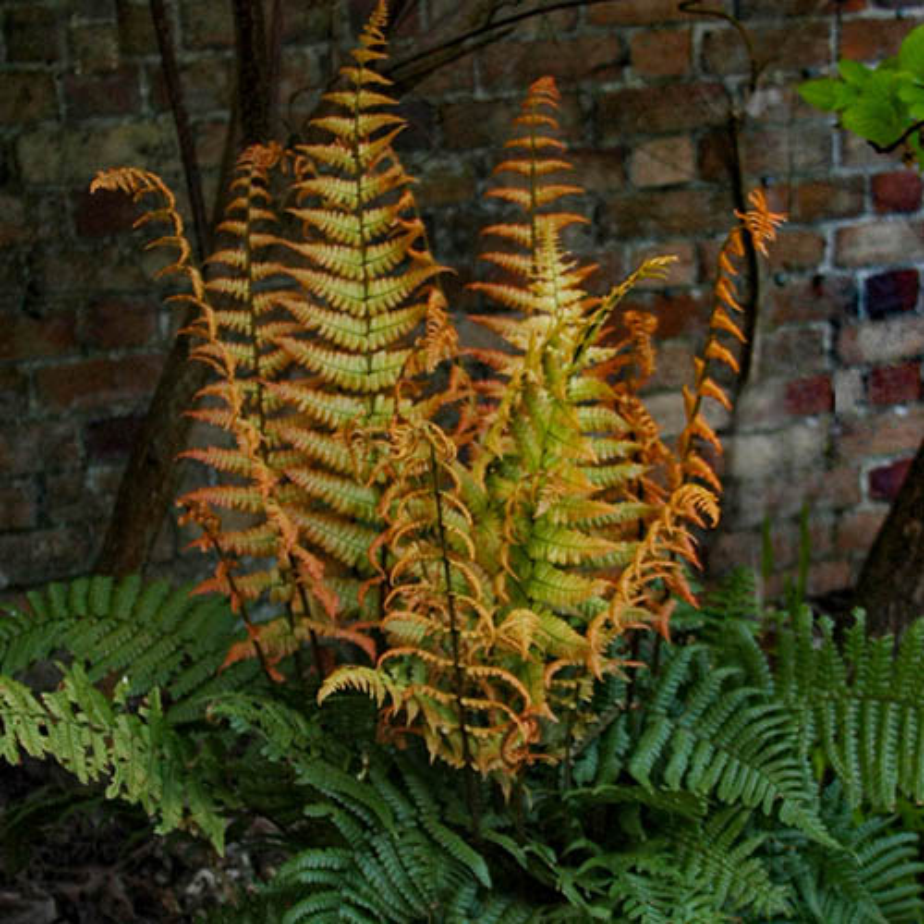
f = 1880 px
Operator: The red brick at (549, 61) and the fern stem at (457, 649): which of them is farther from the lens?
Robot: the red brick
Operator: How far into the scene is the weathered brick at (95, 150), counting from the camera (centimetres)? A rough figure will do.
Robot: around 271 cm
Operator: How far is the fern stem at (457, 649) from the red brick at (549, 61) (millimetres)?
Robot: around 1149 mm
